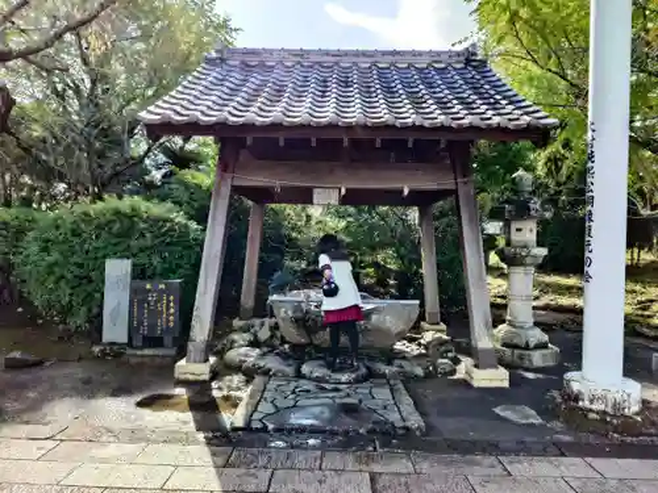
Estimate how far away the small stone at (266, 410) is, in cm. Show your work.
Endpoints: (254, 418), (275, 408)
True size ≈ 25.5 cm
Size in pixels = sqrt((275 - 254)^2 + (418 - 408)^2) = 23 px
Focal length ≈ 470 px
Distance = focal length * true size / size in pixels = 470 * 25.5 / 23 = 521.1 cm
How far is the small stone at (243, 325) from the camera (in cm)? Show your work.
Endpoints: (232, 323), (252, 325)
True size ≈ 37.4 cm
Size in pixels = sqrt((252 - 232)^2 + (325 - 323)^2) = 20 px
Distance = focal length * true size / size in pixels = 470 * 37.4 / 20 = 878.9 cm
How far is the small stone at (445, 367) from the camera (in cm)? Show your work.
Endpoints: (435, 367), (455, 367)
True size ≈ 29.3 cm
Size in pixels = 455 - 435 = 20 px
Distance = focal length * true size / size in pixels = 470 * 29.3 / 20 = 688.5 cm
